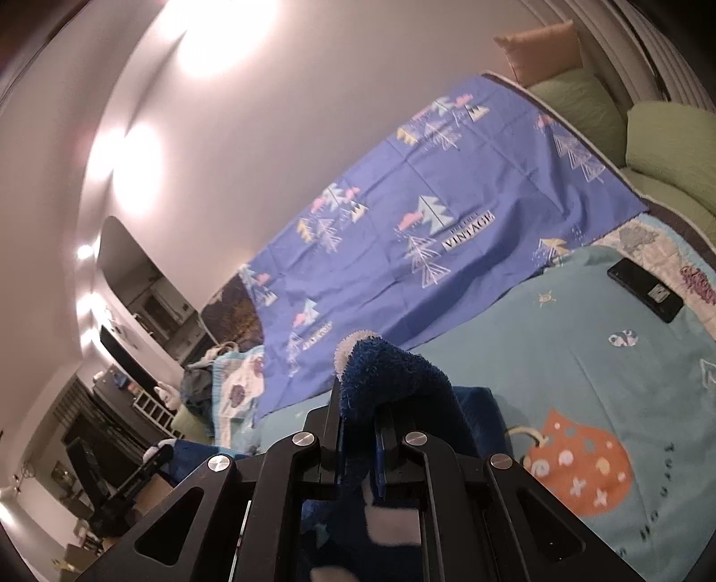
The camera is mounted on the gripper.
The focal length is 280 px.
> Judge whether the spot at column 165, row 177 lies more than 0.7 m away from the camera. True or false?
True.
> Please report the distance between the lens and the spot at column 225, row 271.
1.55 m.
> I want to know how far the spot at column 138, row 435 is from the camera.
2.83 m.
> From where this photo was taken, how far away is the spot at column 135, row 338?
2.38 m.
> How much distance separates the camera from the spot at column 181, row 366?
2.66 m.
